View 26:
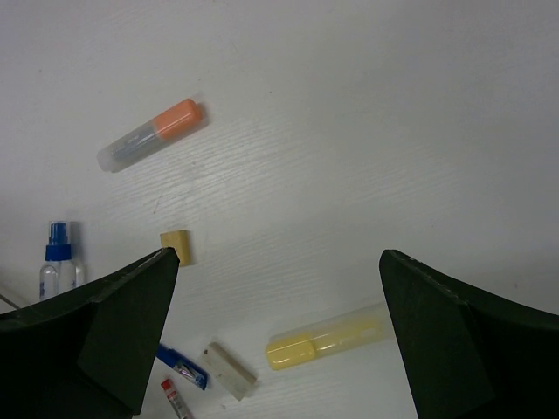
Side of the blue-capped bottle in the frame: left.
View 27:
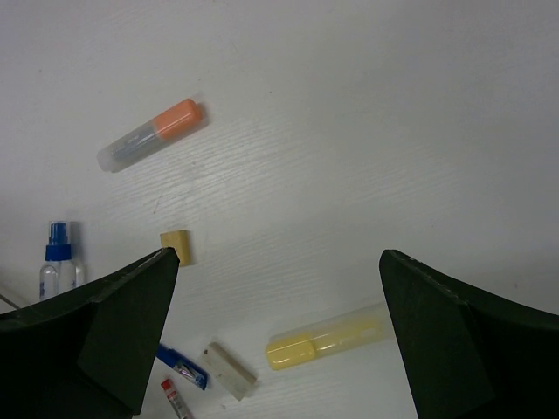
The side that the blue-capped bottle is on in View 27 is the left.
